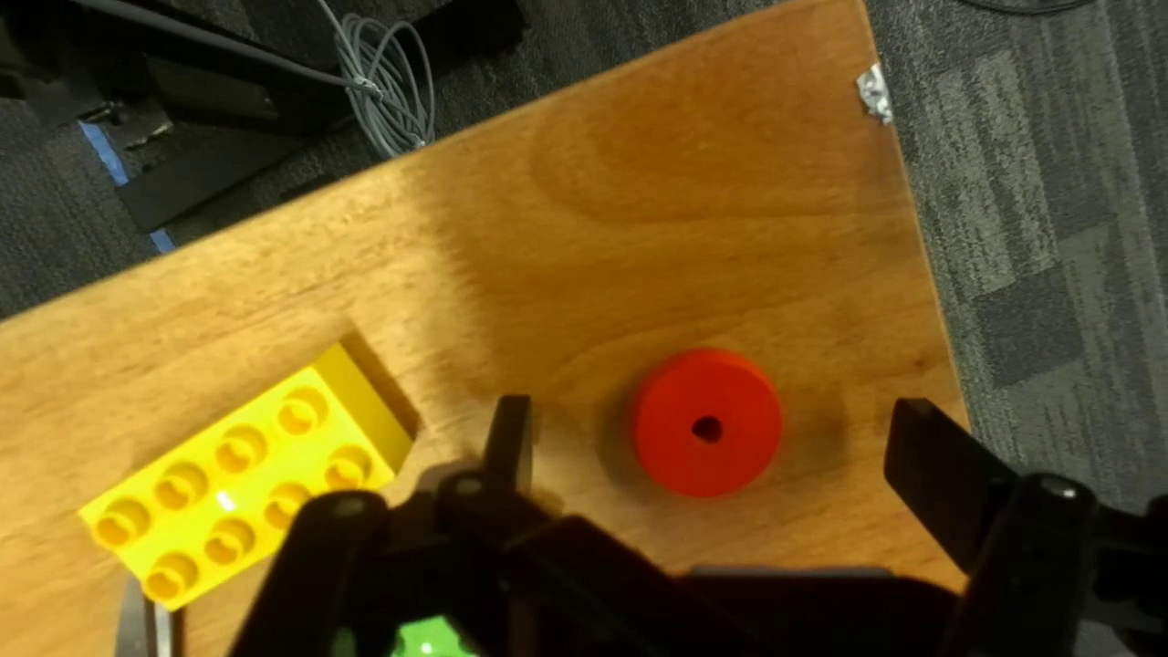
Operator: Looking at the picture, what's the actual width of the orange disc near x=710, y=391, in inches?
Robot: 1.4 in
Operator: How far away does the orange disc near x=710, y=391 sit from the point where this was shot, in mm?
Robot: 155 mm
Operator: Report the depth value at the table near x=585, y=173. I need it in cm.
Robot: 15.0 cm
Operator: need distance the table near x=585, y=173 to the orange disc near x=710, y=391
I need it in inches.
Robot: 2.3 in
